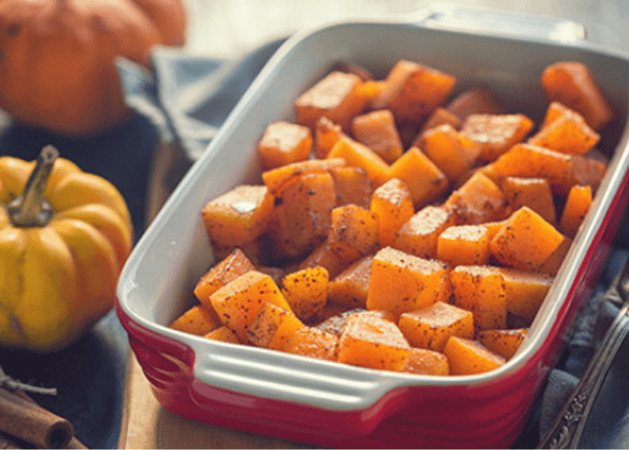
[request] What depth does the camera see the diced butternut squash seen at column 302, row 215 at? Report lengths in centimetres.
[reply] 45.2 cm
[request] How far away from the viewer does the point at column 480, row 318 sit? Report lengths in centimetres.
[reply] 41.3 cm
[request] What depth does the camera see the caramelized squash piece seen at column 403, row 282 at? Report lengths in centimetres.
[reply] 40.3 cm
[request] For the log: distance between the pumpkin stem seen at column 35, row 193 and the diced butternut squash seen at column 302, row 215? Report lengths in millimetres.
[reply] 107 mm
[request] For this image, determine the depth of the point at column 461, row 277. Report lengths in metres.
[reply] 0.415 m
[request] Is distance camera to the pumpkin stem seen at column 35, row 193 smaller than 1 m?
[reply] yes
